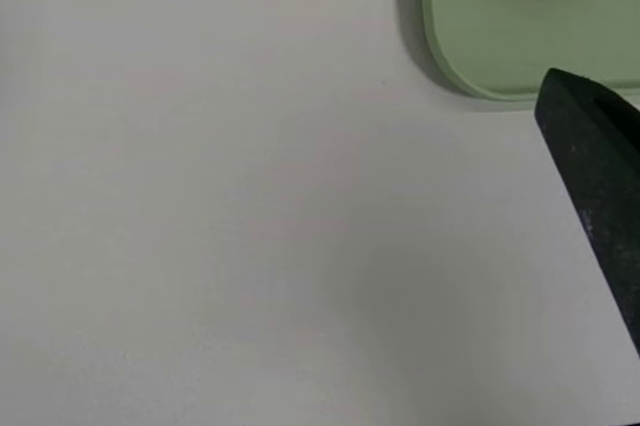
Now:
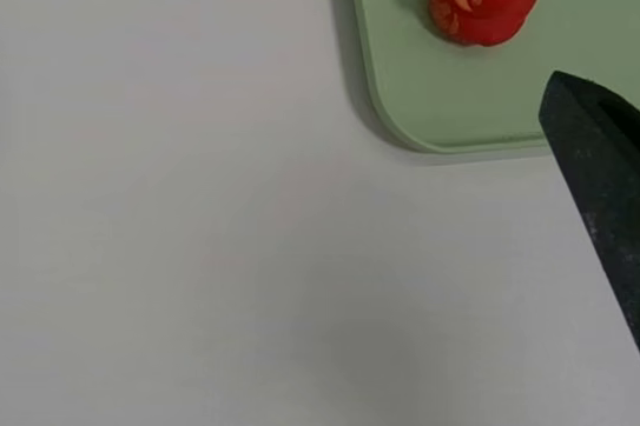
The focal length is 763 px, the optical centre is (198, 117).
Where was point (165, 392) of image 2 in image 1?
[195, 335]
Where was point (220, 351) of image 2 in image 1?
[254, 295]
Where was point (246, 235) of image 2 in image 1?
[286, 178]
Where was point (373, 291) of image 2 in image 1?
[414, 240]
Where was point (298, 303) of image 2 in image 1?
[337, 249]
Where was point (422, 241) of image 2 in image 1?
[469, 191]
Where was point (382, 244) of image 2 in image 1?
[427, 192]
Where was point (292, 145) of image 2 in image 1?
[339, 84]
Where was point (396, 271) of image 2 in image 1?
[440, 221]
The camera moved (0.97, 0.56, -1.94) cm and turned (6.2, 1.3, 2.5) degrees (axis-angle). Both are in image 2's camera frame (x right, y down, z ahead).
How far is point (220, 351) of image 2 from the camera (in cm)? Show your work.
In image 1: (254, 295)
Lens distortion: small
Without the rotation = (254, 295) rotated by (-6.2, -1.3, -2.5) degrees = (248, 382)
Parallax in y = 382 - 351 = 31 px
Pixels from centre = 382 - 117 = 265 px
Depth = (focal length * move down - pixels from centre * move ahead) / parallax = (763 * 0.56 - 265 * (-1.94)) / 31 = (427.28 - (-514.1)) / 31 = 941.38 / 31 = 30.4 cm
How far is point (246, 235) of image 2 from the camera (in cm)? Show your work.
In image 1: (286, 178)
Lens distortion: small
Without the rotation = (286, 178) rotated by (-6.2, -1.3, -2.5) degrees = (274, 258)
Parallax in x = 274 - 246 = 28 px
Pixels from centre = 274 - 198 = 76 px
Depth = (focal length * move right - pixels from centre * move ahead) / parallax = (763 * 0.97 - 76 * (-1.94)) / 28 = (740.11 - (-147.44)) / 28 = 887.55 / 28 = 31.7 cm
